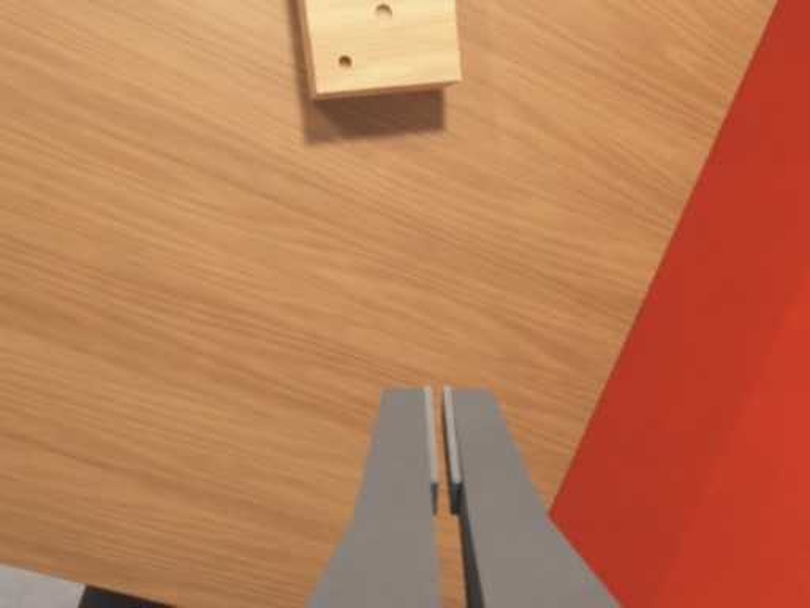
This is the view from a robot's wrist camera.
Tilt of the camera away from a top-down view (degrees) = 16
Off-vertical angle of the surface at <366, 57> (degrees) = 90
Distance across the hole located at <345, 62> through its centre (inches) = 0.3
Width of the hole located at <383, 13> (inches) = 0.4
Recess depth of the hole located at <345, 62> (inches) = 0.2
